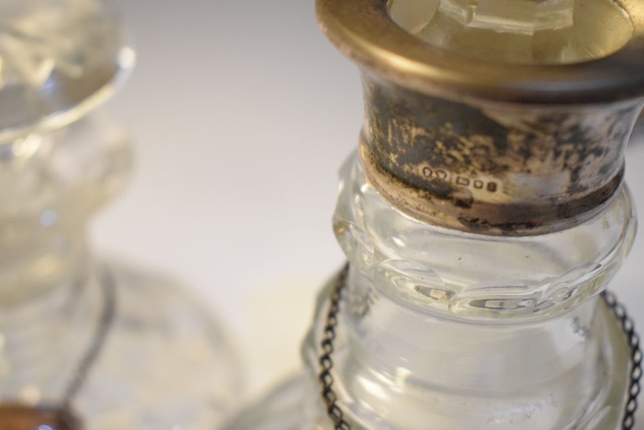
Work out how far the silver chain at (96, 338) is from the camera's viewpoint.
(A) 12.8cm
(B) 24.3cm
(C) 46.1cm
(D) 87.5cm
(B) 24.3cm
